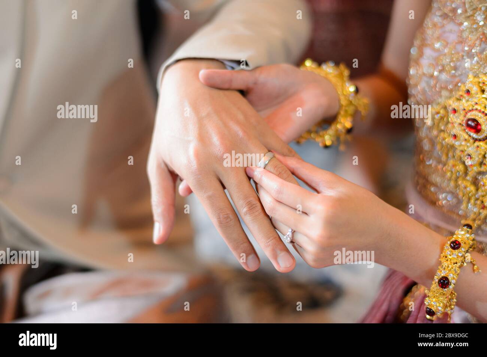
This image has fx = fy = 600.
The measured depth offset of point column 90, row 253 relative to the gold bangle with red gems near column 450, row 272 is 5.9 in.
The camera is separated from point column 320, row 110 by 18.9 in.
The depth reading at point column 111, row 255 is 22.2 in.
